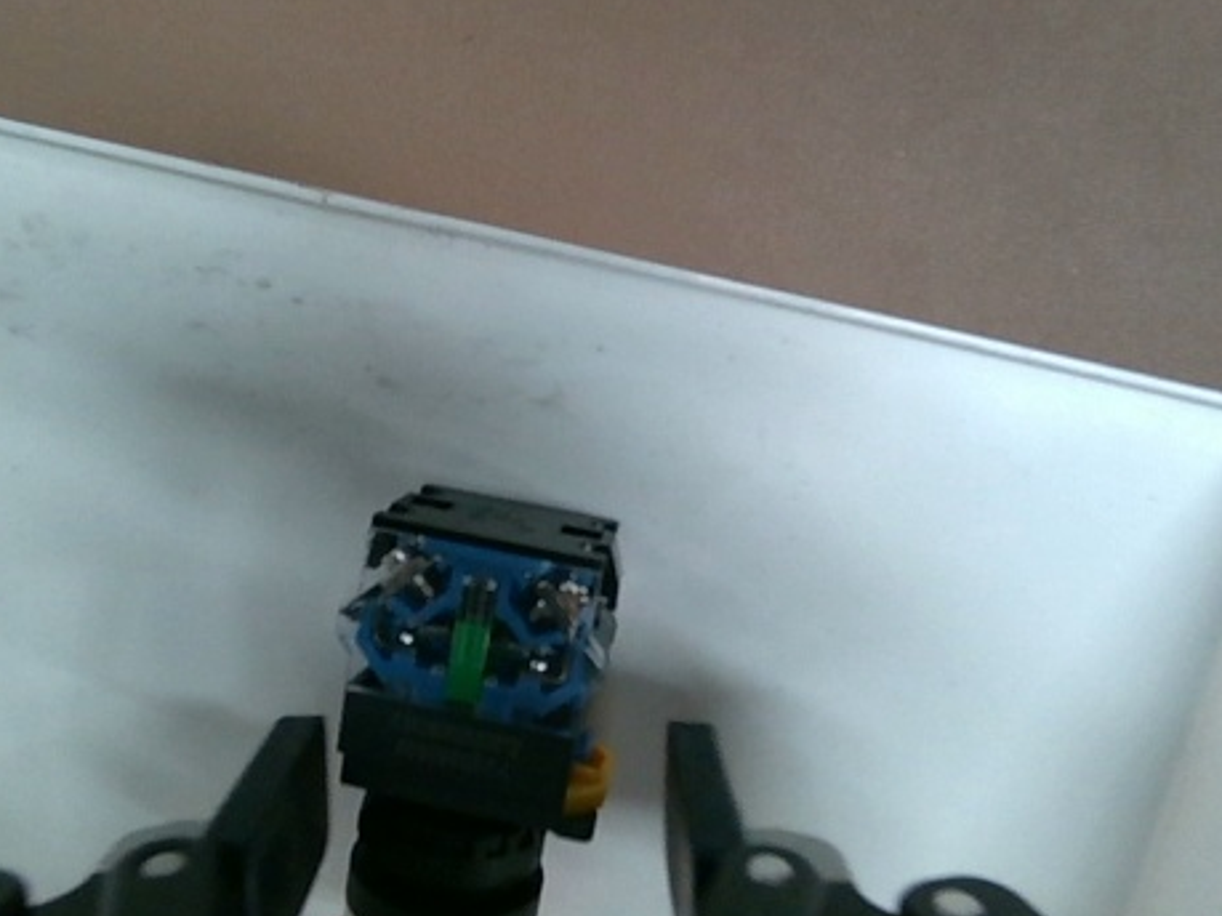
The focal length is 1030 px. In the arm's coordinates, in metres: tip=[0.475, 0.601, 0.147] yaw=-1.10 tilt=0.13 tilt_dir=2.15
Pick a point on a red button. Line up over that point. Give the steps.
Red button: pixel (469, 754)
Spot straight below the gripper: (500, 773)
Offset right in the picture ≈ 0.001 m
Offset up in the picture ≈ 0.015 m
Picture right, in the arm's axes = (cos(yaw), sin(yaw)) = (cos(-1.10), sin(-1.10)) = (0.454, -0.891)
Picture up, in the arm's axes = (-sin(yaw), cos(yaw)) = (0.891, 0.454)
Move = offset right × picture right + offset up × picture up = 0.001 × (0.454, -0.891) + 0.015 × (0.891, 0.454) = (0.014, 0.006) m
Target = tip + move = (0.475, 0.601) + (0.014, 0.006) = (0.489, 0.607) m
Length of the move = √(0.014² + 0.006²) = 0.015 m
Lined up already (within 0.02 m)? 0.015 < 0.02, so yes
